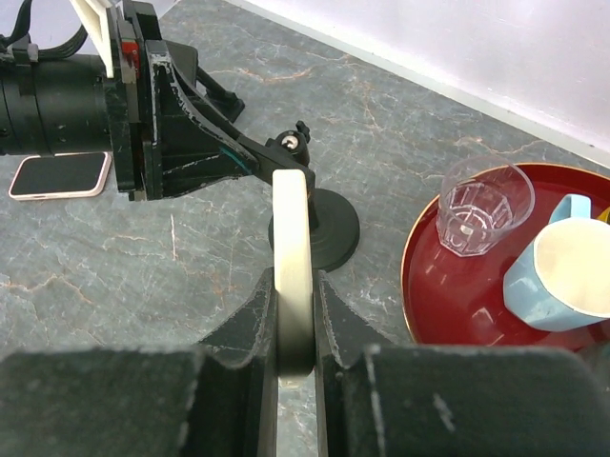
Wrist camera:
What's the range from the camera to point (294, 283)? Report lengths in millimetres.
Answer: Approximately 117 mm
Which of these is closer to the viewer: point (73, 323) or point (521, 215)?
Answer: Point (521, 215)
Of point (468, 95) and point (194, 173), which one is farther from the camera?
Answer: Point (468, 95)
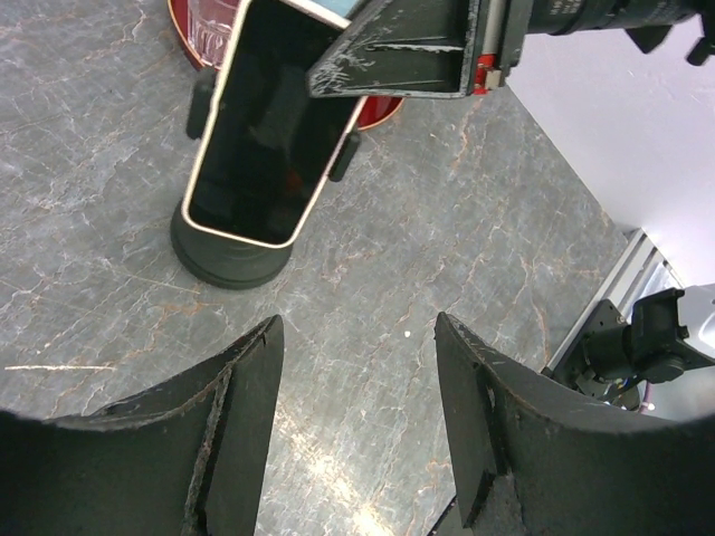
What's the range from the camera to point (210, 117)? Report lengths in millimetres.
Answer: Approximately 236 mm
Which of these is closer to the viewer: point (349, 251) or point (340, 499)?
Answer: Point (340, 499)
Of point (485, 175) and point (21, 108), which one is farther from the camera?
Answer: Point (485, 175)
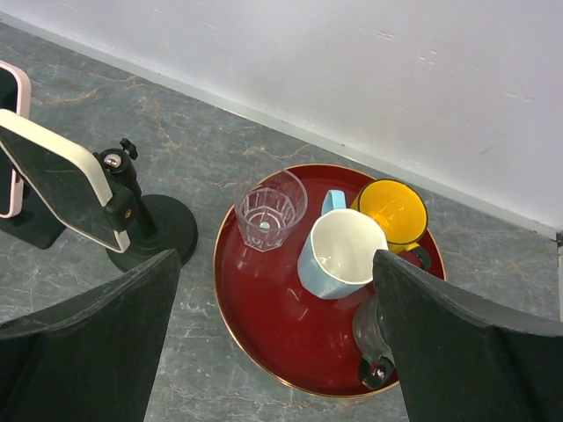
What's the range from the camera to point (262, 398)? Report lengths in millimetres.
Answer: Approximately 378 mm
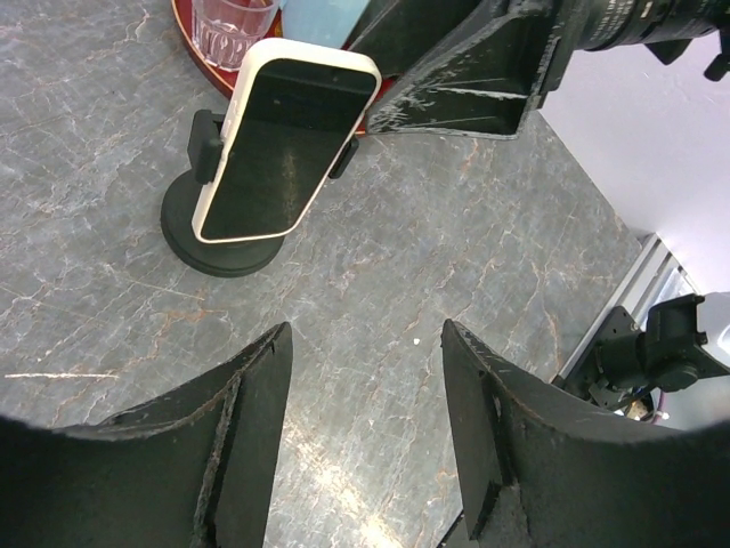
What's the range from the camera to point (74, 360)? Report lengths in millimetres.
Answer: Approximately 332 mm
